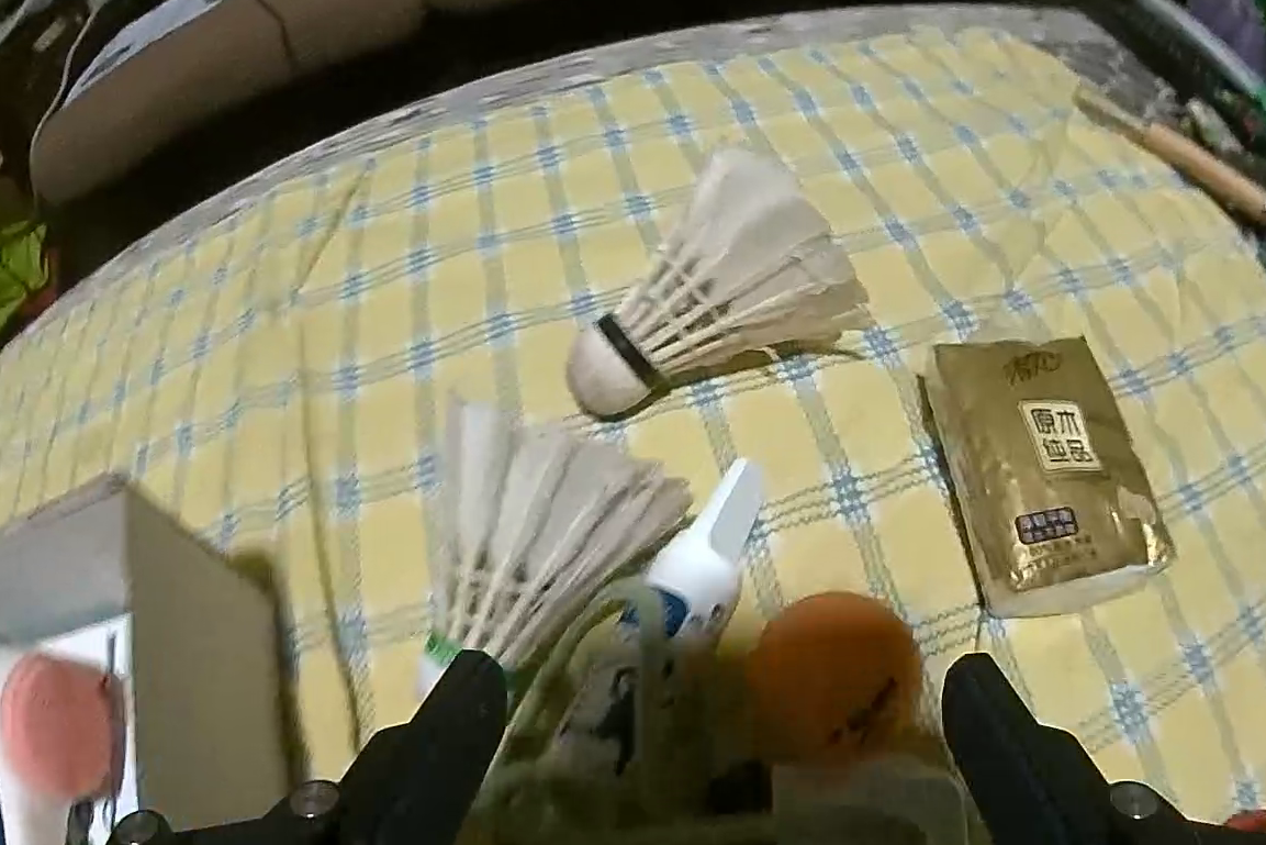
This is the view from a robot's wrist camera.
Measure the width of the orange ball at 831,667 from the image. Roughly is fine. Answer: 36 mm
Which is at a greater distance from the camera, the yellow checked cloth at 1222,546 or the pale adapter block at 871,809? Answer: The yellow checked cloth
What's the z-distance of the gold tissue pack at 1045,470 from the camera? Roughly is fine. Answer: 155 mm
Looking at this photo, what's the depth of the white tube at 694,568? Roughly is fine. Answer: 157 mm
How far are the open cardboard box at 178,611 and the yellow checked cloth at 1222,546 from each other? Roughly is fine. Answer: 286 mm
